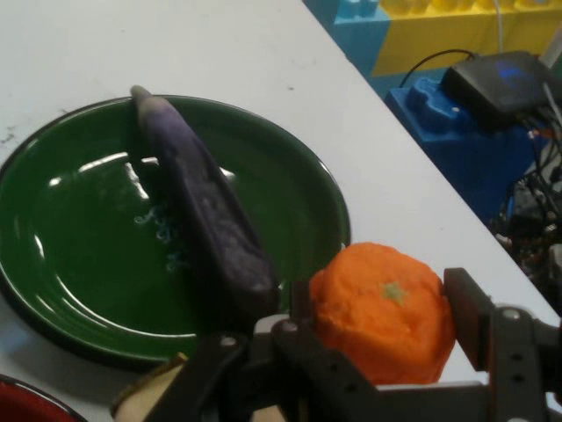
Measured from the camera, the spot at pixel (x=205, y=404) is 11.0 centimeters away.
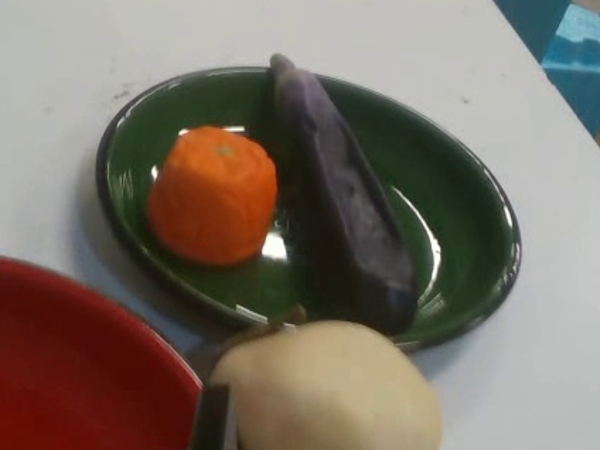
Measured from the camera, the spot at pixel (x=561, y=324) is 46.4 centimeters away.
